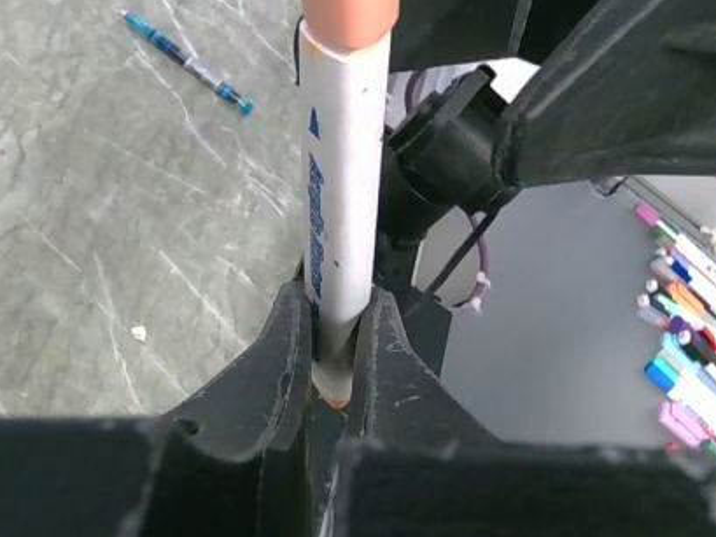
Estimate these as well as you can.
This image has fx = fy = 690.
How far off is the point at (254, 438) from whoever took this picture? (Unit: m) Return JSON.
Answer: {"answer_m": 0.074}
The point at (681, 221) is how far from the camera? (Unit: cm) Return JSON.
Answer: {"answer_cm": 87.2}
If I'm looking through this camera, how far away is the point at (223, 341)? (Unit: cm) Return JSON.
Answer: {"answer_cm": 42.4}
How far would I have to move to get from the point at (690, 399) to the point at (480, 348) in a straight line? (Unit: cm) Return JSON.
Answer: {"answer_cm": 25.2}
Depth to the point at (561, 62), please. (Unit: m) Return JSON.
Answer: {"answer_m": 0.101}
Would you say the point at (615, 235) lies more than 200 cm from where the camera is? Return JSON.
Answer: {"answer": false}
